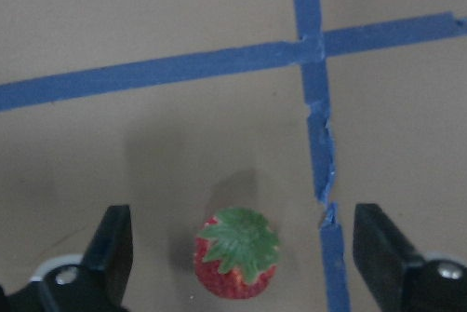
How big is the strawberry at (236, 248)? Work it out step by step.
True size ~ 3.1 cm
Endpoints: (233, 298), (239, 208)
Size in pixels = sqrt((239 - 233)**2 + (298 - 208)**2) = 90 px
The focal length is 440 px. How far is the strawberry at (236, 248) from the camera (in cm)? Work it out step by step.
Distance from the camera = focal length * true size / size in pixels = 440 * 3.1 / 90 = 15.2 cm
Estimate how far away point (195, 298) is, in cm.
18.4
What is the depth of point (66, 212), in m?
0.175
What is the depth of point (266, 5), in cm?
16.1
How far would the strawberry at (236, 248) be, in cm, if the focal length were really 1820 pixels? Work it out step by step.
Distance from the camera = focal length * true size / size in pixels = 1820 * 3.1 / 90 = 62.7 cm
